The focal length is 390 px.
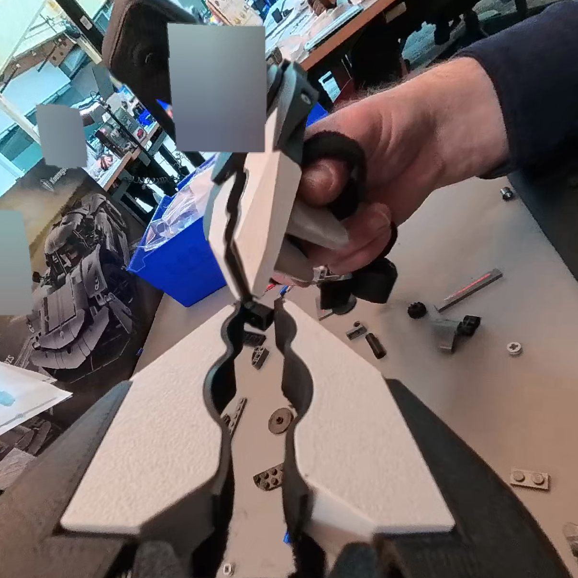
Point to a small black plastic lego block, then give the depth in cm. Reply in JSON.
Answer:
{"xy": [256, 316], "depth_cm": 14.2}

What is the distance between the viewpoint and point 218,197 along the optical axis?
229 mm

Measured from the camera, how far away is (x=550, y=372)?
0.745 ft

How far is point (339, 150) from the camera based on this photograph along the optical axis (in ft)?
0.678

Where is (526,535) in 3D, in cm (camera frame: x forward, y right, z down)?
(6.0, 3.7, 4.0)

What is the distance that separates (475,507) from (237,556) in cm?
24.9

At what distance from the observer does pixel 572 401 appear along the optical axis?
0.688 ft

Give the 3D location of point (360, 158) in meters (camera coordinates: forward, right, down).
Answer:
(0.213, 0.034, -0.064)

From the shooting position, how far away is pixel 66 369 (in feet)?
1.514

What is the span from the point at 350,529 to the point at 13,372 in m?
0.359

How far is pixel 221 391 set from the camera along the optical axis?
3.77 inches

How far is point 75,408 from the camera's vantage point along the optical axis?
0.450 meters

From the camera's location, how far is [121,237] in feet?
2.099

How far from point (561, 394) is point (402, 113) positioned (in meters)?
0.184
